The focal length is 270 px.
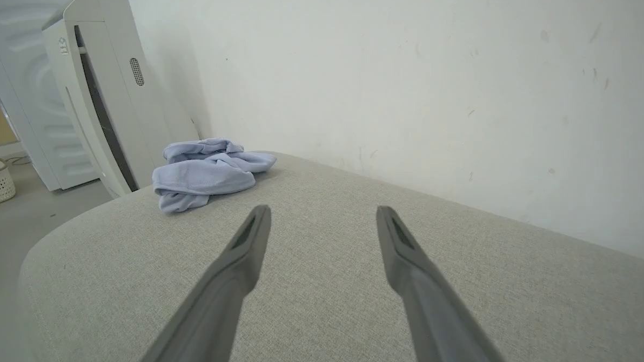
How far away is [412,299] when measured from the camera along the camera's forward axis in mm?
72

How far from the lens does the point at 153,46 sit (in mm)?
1228

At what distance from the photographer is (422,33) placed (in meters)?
0.518

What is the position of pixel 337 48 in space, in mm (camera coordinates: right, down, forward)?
(38, -311, 643)

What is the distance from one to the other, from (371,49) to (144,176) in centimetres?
92.6

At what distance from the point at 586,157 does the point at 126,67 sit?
1206mm

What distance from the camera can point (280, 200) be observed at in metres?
0.421

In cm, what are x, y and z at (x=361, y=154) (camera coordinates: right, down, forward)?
(10.5, -7.1, 70.3)

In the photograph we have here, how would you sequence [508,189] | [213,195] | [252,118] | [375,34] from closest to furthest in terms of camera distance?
[213,195] < [508,189] < [375,34] < [252,118]

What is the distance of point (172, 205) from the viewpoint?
400 millimetres

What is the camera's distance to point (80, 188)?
4.717ft

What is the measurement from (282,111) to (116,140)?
23.62 inches

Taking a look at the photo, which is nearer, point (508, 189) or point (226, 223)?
point (226, 223)

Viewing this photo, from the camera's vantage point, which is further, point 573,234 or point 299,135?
point 299,135

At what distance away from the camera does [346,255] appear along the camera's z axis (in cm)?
29.6

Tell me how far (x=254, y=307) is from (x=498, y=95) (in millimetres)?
518

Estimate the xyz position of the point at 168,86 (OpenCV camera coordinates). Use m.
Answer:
(-0.717, -0.442, 1.271)

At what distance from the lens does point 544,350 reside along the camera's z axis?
189 mm

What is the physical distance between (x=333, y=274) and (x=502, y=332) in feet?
0.512

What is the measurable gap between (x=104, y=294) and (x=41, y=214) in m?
1.459

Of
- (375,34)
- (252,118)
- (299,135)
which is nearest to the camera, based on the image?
(375,34)

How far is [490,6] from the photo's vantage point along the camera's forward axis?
0.436 metres

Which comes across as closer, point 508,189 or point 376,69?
point 508,189
